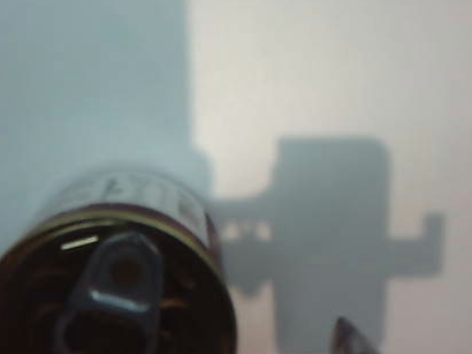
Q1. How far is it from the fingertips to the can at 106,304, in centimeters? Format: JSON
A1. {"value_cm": 1.1}

